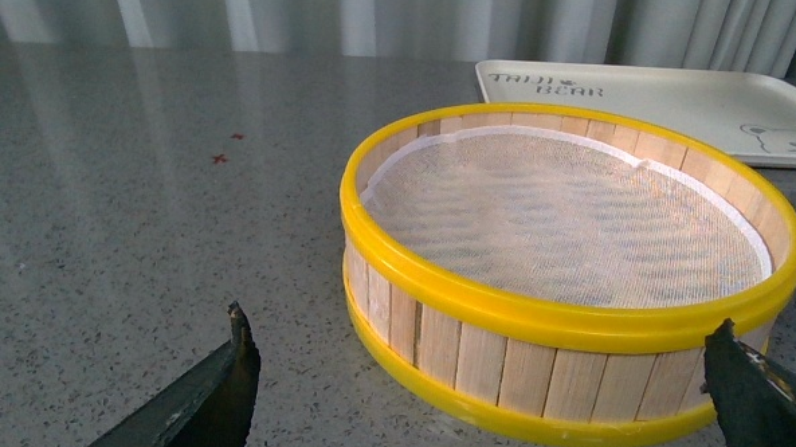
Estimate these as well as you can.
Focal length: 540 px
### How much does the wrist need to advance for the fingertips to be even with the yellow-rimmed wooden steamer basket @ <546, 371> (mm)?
63 mm

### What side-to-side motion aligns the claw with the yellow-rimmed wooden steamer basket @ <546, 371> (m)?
right: 0.033 m

